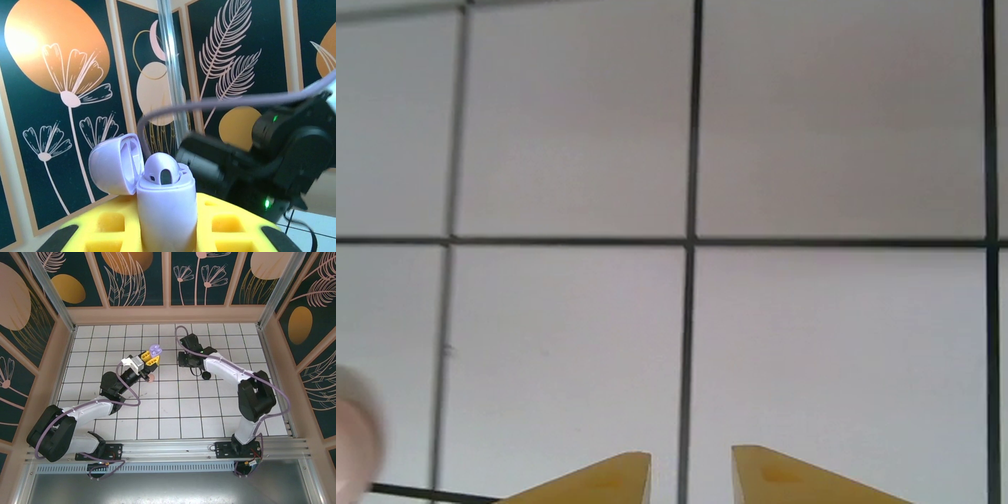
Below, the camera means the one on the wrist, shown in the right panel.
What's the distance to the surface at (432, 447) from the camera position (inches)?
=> About 8.6 in from the camera.
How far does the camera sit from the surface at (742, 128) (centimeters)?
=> The depth is 20.5 cm.
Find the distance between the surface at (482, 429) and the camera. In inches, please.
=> It's 8.5 in away.
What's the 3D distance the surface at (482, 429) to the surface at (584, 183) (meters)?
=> About 0.102 m apart.
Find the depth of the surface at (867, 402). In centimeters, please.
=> It's about 18.3 cm away.
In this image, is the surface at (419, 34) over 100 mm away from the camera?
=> Yes.
